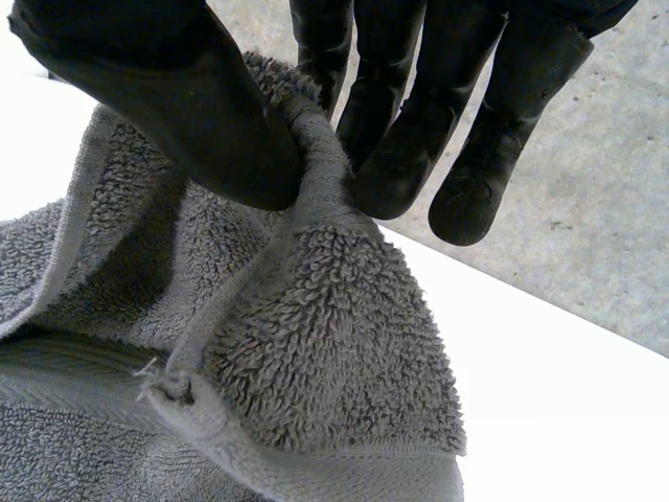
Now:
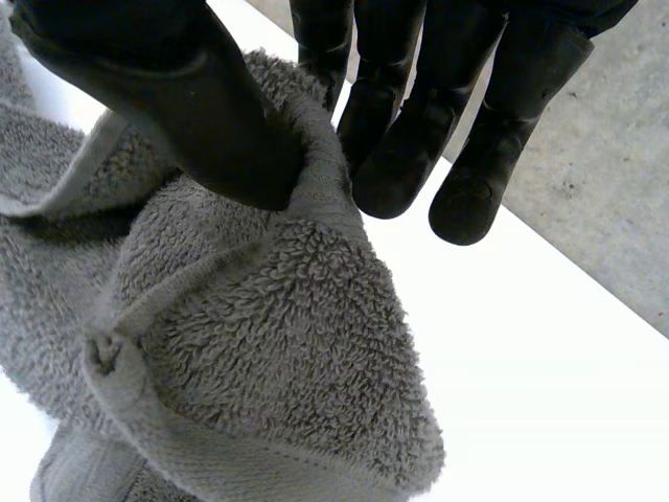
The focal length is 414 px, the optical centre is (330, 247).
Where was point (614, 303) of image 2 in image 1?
[479, 276]
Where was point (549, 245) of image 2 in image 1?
[413, 242]
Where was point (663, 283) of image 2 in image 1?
[508, 248]
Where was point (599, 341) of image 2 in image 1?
[475, 310]
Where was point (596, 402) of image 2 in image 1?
[485, 361]
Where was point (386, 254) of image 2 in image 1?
hidden
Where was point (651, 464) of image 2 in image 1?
[541, 398]
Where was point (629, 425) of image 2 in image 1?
[516, 371]
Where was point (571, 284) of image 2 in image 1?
[440, 270]
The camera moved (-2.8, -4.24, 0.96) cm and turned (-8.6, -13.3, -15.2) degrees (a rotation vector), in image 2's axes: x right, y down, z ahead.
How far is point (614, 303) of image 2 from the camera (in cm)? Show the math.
In image 1: (479, 276)
Lens distortion: small
Corrected for the turn = (479, 276) rotated by (8.6, 13.3, 15.2) degrees = (591, 270)
Shift in y = 270 − 303 = -33 px
Pixels from centre = 270 − 247 = 23 px
Depth = (focal length × move down − pixels from centre × move ahead) ÷ shift = (414 × (-4.24) − 23 × 0.96) ÷ (-33) = (-1755.36 − 22.08) ÷ (-33) = -1777.44 ÷ (-33) = 53.9 cm
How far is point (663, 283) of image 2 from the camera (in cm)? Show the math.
In image 1: (508, 248)
Lens distortion: small
Corrected for the turn = (508, 248) rotated by (8.6, 13.3, 15.2) degrees = (638, 249)
Shift in y = 249 − 283 = -34 px
Pixels from centre = 249 − 247 = 2 px
Depth = (focal length × move down − pixels from centre × move ahead) ÷ shift = (414 × (-4.24) − 2 × 0.96) ÷ (-34) = (-1755.36 − 1.92) ÷ (-34) = -1757.28 ÷ (-34) = 51.7 cm
